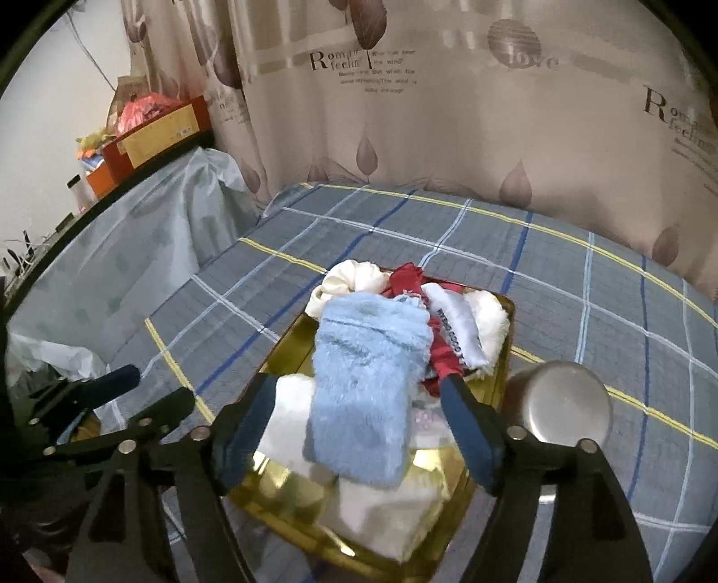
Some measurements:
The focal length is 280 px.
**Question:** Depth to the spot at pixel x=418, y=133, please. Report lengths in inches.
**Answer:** approx. 15.0 inches

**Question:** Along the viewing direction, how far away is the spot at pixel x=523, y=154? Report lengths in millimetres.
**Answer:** approx. 301 millimetres

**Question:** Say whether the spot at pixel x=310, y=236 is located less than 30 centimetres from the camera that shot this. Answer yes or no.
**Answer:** no

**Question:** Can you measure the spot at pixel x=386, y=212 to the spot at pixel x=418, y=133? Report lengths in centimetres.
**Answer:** approx. 15.0 centimetres

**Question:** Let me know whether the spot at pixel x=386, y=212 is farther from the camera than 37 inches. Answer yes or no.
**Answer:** no

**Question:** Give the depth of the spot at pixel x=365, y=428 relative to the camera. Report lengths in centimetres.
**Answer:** approx. 13.9 centimetres

